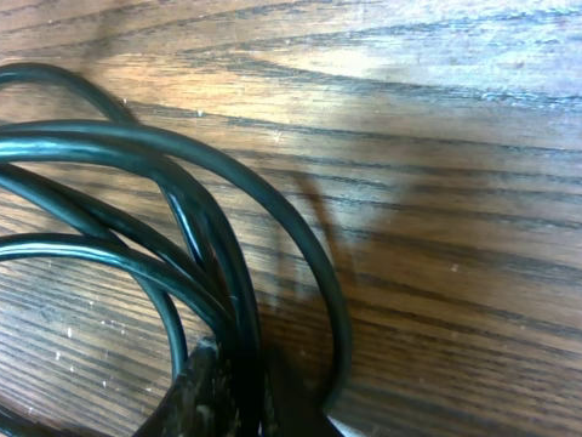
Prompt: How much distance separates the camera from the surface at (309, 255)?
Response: 0.086 m

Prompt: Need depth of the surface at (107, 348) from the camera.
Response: 0.114 m

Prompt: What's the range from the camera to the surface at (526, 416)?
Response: 0.082 m

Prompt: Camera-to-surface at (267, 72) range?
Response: 0.090 m

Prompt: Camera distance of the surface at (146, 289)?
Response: 0.095 m

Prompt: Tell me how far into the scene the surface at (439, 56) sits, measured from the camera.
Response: 0.080 m

